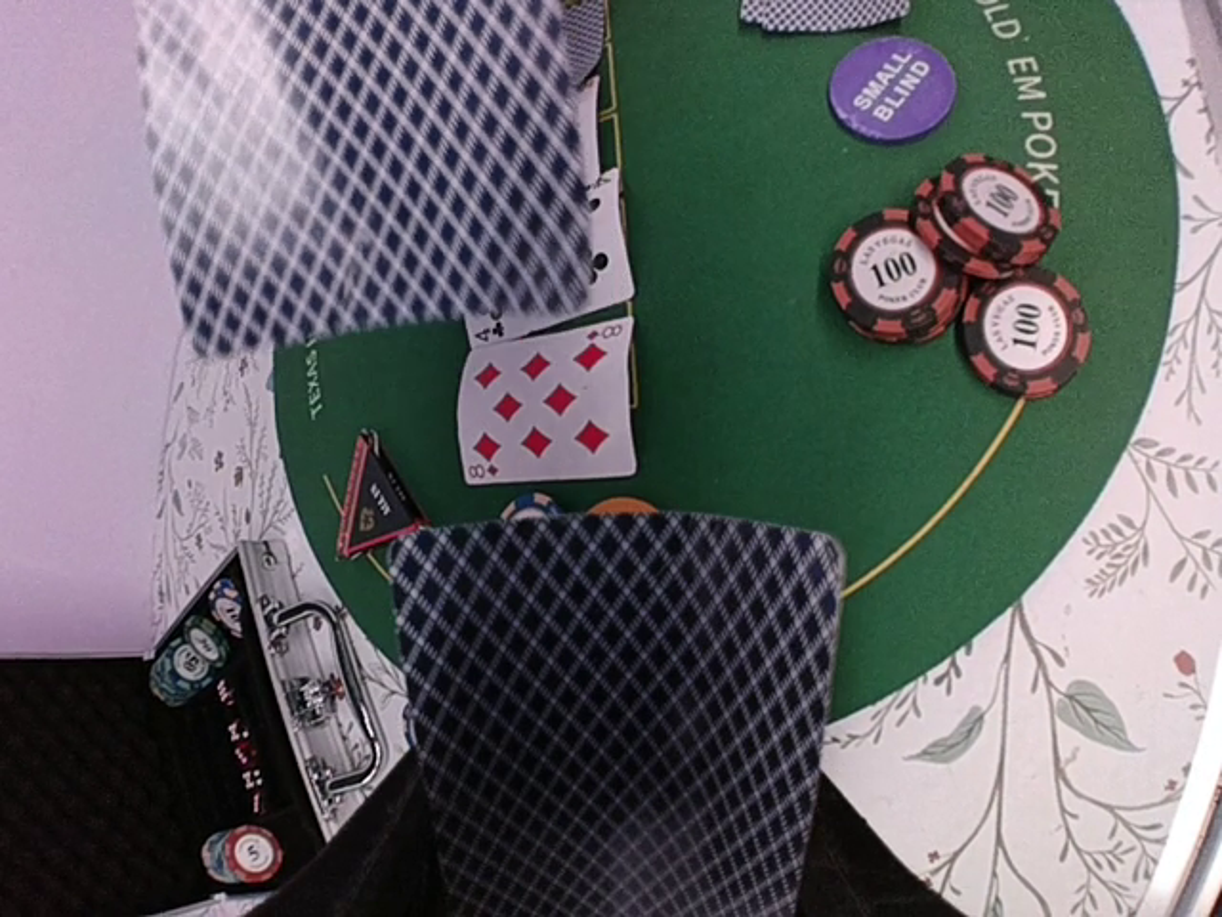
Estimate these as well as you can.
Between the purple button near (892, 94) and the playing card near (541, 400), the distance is 0.18m.
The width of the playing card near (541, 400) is 0.06m.
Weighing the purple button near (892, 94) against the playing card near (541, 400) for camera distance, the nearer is the purple button.
